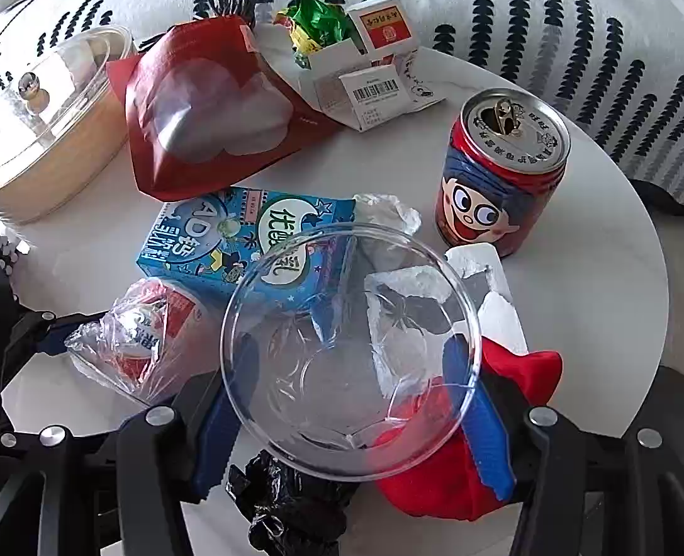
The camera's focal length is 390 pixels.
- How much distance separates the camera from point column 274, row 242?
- 20.9 cm
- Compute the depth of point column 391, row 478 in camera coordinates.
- 15.1 cm
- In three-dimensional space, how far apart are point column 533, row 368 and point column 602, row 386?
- 11.5 cm
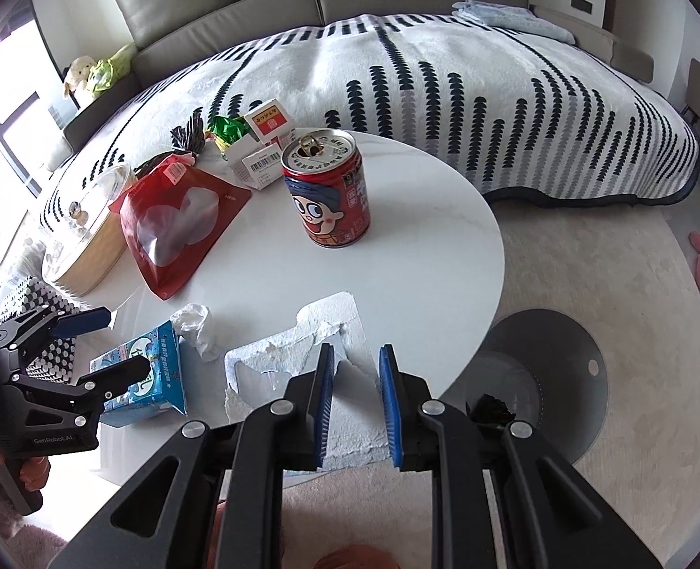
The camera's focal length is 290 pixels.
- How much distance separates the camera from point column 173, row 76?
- 75.2 cm
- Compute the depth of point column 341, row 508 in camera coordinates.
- 46.0 cm
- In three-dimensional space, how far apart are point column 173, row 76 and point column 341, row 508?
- 146.6 cm
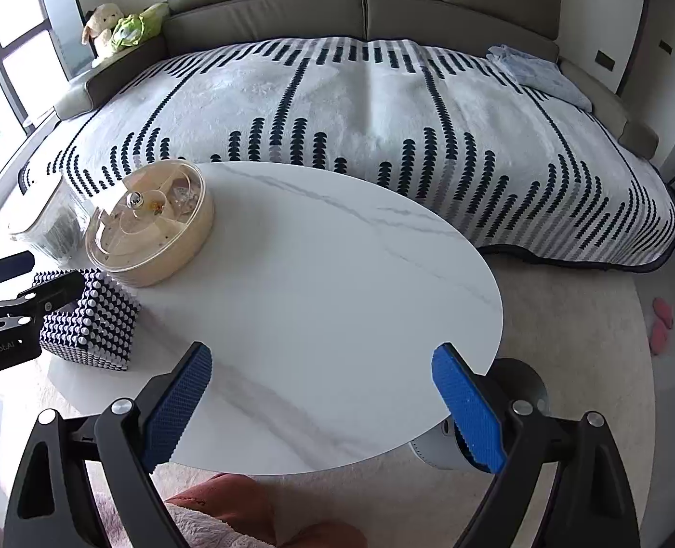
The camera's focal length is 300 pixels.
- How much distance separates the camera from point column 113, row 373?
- 32.9 cm
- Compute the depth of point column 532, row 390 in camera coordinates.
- 46.7 cm
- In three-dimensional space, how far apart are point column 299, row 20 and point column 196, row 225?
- 106.3 cm
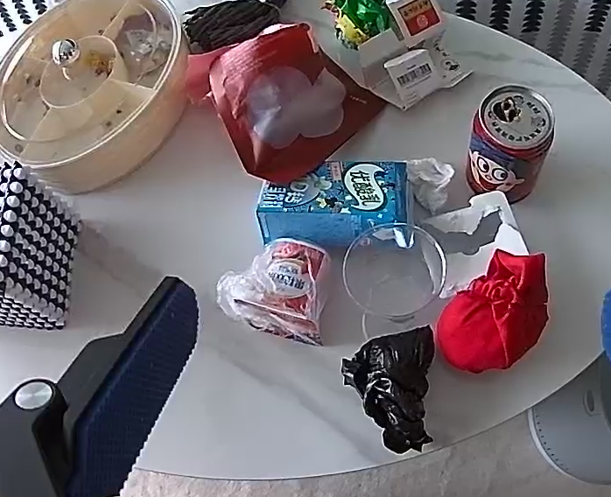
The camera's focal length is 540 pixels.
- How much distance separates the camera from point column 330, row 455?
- 39.4 cm
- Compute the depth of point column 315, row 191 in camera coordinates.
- 42.3 cm
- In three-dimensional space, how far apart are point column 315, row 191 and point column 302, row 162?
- 3.5 cm
